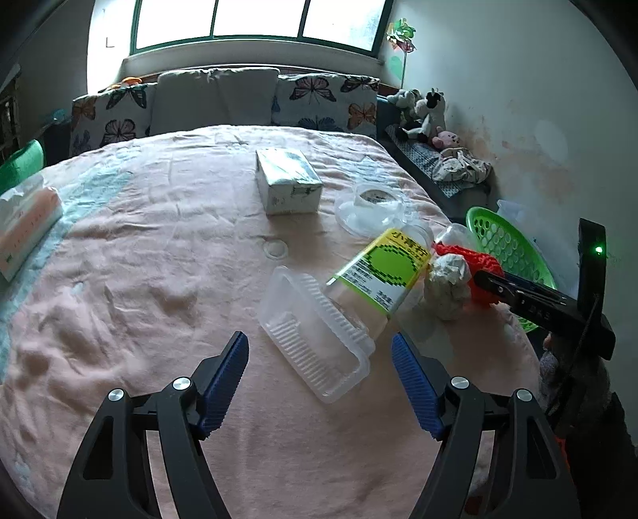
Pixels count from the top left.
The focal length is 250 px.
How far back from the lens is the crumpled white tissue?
0.19 m

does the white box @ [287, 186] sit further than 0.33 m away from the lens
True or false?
false

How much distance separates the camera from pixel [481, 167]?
0.89 m

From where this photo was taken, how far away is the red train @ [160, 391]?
No red train in view, so I can't say.

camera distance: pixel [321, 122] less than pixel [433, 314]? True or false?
false

